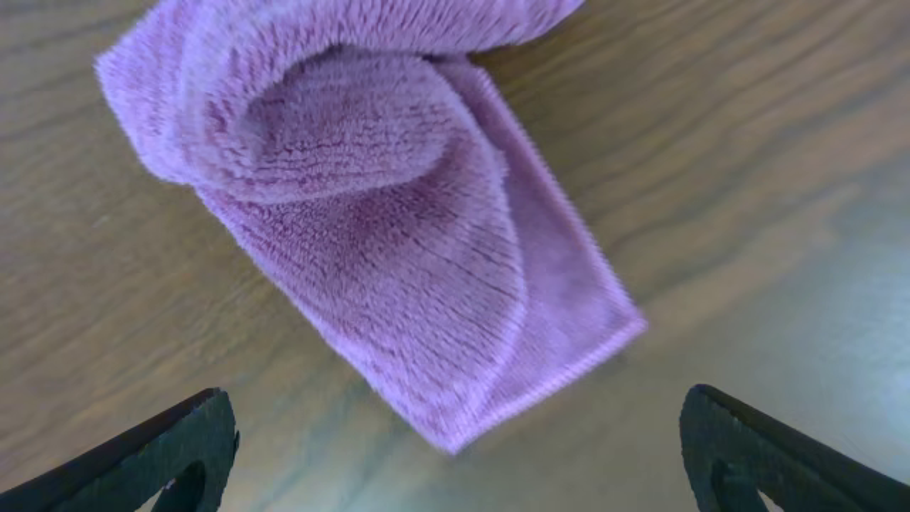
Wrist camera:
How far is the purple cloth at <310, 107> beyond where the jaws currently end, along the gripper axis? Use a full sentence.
In the pointing direction, the distance still to close between the jaws and the purple cloth at <310, 107> is 0.080 m.
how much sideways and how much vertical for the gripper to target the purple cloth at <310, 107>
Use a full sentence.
To center the purple cloth at <310, 107> on the tool axis, the gripper moves 0.045 m to the left and 0.053 m up.
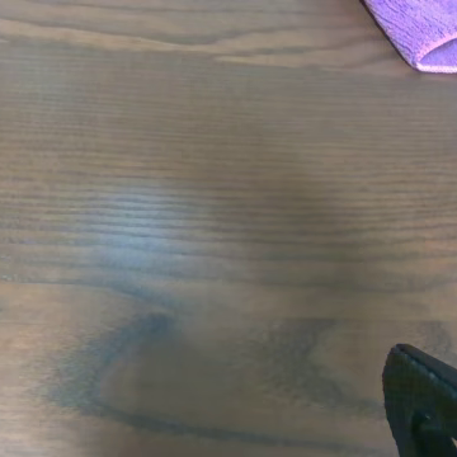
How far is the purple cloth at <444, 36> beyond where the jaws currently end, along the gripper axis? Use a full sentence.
In the pointing direction, the distance still to close between the jaws and the purple cloth at <444, 36> is 0.258 m.
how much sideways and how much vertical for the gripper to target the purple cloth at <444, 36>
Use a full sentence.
To center the purple cloth at <444, 36> on the tool axis, the gripper moves 0.193 m to the right and 0.074 m up.
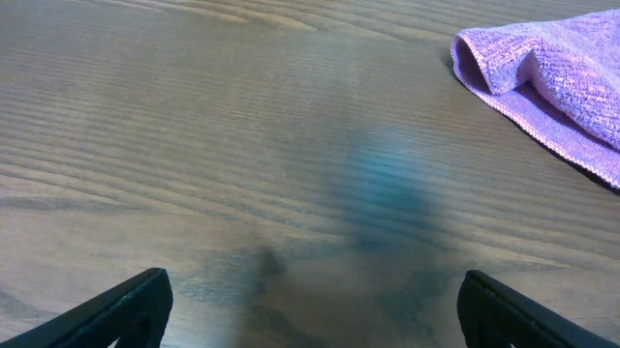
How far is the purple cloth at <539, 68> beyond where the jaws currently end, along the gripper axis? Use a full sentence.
In the pointing direction, the distance still to close between the jaws and the purple cloth at <539, 68> is 0.161 m.
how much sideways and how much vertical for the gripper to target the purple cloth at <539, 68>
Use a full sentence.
To center the purple cloth at <539, 68> on the tool axis, the gripper moves 0.161 m to the right and 0.043 m up.
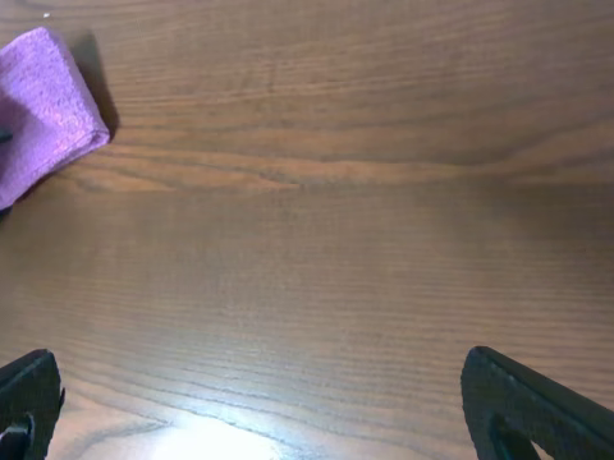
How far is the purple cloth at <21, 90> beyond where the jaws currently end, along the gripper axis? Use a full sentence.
In the pointing direction, the distance still to close between the jaws and the purple cloth at <21, 90> is 0.317 m.
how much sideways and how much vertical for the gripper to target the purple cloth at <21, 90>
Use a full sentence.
To center the purple cloth at <21, 90> on the tool axis, the gripper moves 0.213 m to the left and 0.030 m up.
